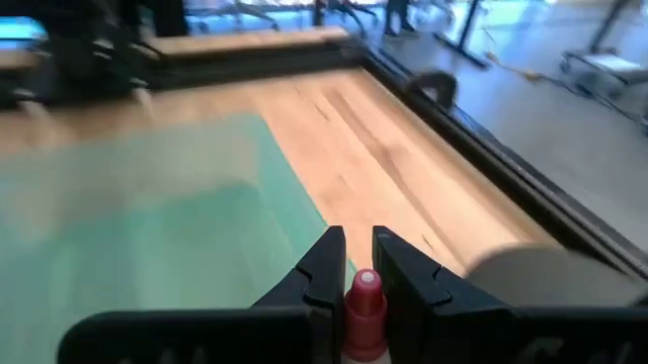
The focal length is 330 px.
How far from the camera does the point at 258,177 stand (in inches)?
12.35

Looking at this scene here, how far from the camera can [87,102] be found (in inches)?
15.14

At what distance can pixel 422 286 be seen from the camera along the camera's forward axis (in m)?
0.065

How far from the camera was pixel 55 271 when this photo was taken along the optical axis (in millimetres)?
227

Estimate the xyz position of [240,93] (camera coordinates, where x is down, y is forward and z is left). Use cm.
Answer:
(-11.8, 42.8, 11.6)

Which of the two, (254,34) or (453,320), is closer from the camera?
(453,320)

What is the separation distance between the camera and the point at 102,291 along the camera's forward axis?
219 mm

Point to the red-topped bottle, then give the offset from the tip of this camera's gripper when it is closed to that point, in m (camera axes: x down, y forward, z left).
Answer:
(363, 309), offset (0.012, -0.029, 0.002)

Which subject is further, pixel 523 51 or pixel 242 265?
pixel 523 51

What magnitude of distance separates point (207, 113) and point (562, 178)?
1.954 m

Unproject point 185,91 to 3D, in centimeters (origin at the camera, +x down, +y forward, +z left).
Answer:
(-11.9, 42.2, 18.5)

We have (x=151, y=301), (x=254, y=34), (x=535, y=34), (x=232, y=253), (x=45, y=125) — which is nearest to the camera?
(x=151, y=301)

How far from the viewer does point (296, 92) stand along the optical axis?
1.442ft

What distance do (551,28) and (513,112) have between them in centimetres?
207.5

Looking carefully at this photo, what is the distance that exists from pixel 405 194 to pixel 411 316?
251 millimetres

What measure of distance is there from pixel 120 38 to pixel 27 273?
284 mm

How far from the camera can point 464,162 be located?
35.6 cm

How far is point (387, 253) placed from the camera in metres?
0.083
